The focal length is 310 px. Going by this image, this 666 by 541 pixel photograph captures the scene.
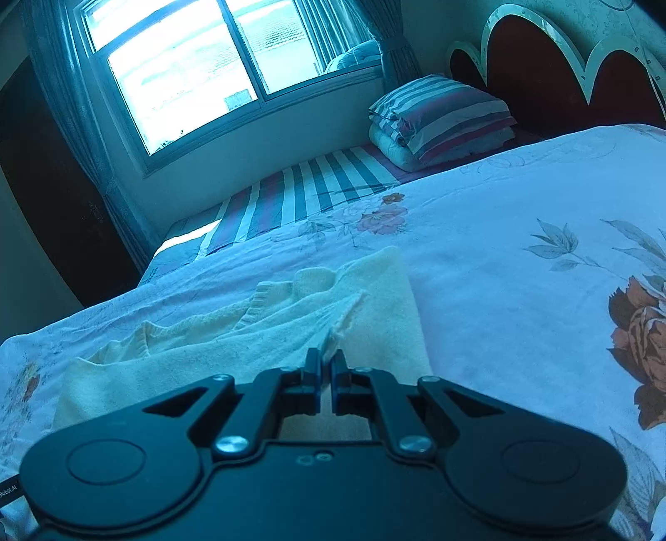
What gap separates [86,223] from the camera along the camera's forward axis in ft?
5.661

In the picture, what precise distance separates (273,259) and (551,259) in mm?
282

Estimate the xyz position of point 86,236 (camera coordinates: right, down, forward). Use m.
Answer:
(-1.777, -0.350, 1.776)

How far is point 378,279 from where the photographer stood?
0.240 m

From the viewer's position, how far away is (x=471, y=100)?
0.982 m

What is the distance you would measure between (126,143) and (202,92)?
1.899 ft

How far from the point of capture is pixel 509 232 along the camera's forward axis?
24.7 centimetres

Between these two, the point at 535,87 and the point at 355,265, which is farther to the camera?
the point at 535,87

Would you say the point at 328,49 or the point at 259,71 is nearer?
the point at 259,71

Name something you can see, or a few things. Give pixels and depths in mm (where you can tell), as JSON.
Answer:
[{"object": "window", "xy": [200, 63]}, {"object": "sweater", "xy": [291, 325]}, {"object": "red headboard", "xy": [541, 83], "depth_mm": 829}, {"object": "striped sheet", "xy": [312, 192], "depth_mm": 1342}]

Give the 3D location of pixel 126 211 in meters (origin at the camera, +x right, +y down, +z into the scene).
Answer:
(-1.260, -0.457, 1.629)

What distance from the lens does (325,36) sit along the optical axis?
2.341 metres

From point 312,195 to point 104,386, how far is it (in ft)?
3.929

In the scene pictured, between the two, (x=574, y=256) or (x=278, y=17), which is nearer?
(x=574, y=256)

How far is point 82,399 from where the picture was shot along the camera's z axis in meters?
0.202

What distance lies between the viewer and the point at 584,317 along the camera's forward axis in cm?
15.4

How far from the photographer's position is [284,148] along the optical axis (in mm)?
1720

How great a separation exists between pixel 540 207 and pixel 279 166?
67.74 inches
